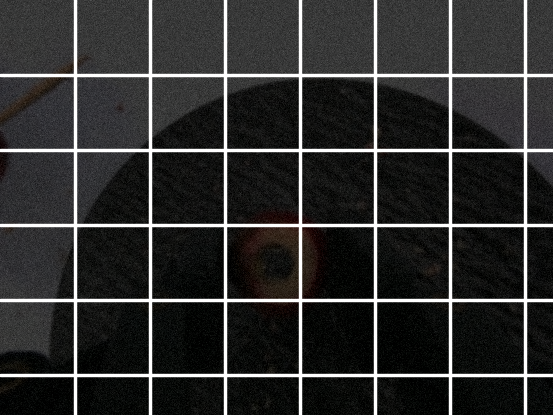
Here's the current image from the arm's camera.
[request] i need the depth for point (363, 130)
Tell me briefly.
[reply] About 16.6cm.
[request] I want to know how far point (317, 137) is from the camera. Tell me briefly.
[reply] 16.9cm.
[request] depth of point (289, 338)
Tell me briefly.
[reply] That's 15.5cm.
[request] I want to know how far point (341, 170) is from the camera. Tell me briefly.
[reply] It's about 16.7cm away.
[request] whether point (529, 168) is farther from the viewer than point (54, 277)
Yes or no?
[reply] no
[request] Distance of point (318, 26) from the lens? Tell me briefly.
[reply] It's 20.6cm away.
